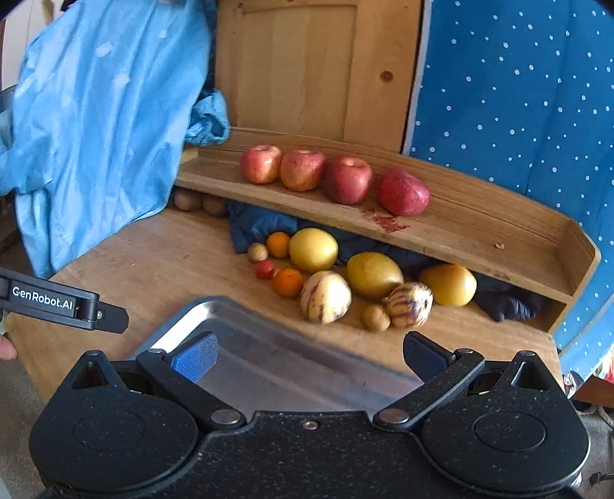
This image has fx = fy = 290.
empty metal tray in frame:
Yes
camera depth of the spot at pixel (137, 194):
16.3 inches
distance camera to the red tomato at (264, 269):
13.6 inches
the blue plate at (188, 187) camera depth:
Blue plate not visible
